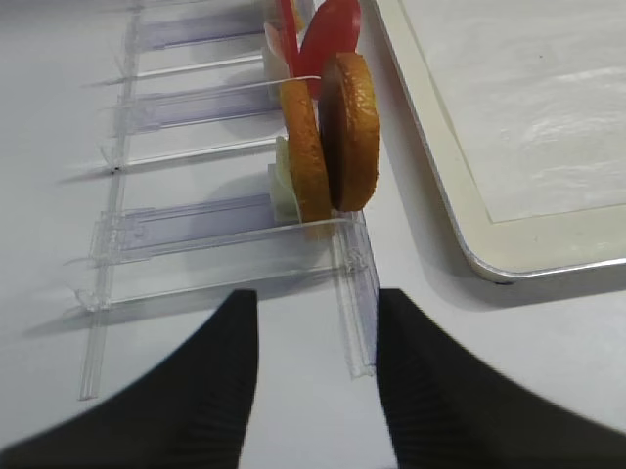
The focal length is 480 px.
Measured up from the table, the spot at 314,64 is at 4.0 cm.
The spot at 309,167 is 8.4 cm above the table.
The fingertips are 16.6 cm off the table.
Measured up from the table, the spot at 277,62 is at 5.0 cm.
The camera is 28.2 cm above the table.
